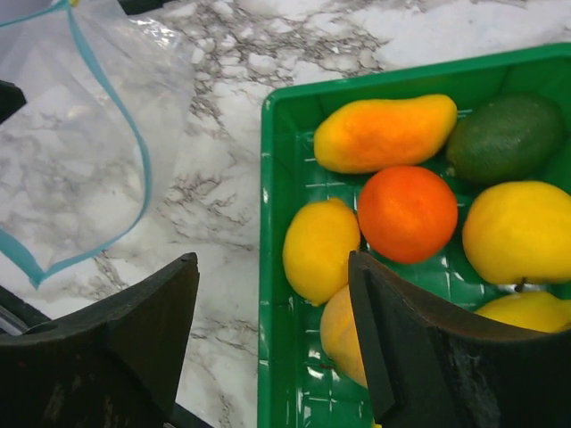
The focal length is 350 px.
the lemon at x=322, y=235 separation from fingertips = 126 millimeters
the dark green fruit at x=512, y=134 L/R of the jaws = right
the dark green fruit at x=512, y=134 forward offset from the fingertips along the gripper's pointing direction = 119 millimeters
